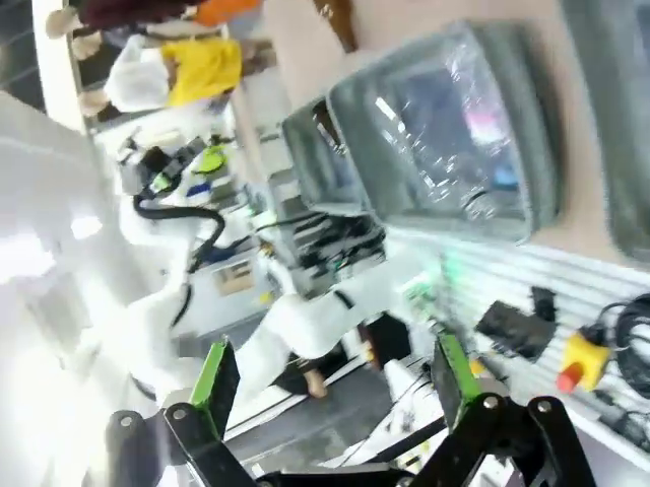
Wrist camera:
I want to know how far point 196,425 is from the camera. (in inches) It's about 3.6 in away.
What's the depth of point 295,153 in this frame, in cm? It's roughly 83.2 cm from the lens.
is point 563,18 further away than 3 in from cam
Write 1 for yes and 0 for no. 1
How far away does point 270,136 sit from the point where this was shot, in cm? It's about 219.1 cm away.
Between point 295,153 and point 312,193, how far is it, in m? Around 0.102 m, point to point.
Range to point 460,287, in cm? Approximately 79.6 cm.
